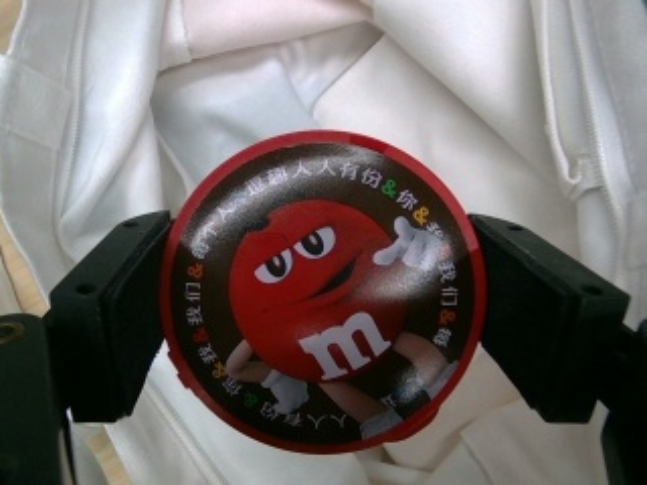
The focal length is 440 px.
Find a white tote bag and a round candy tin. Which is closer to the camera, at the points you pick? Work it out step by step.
White tote bag: at (546, 95), depth ≈ 16.4 cm
Round candy tin: at (322, 277), depth ≈ 8.8 cm
Compare the depths: 8.8 < 16.4
Closer to the camera: round candy tin
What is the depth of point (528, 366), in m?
0.081
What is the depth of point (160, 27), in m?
0.195
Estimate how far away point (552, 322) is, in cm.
7.5
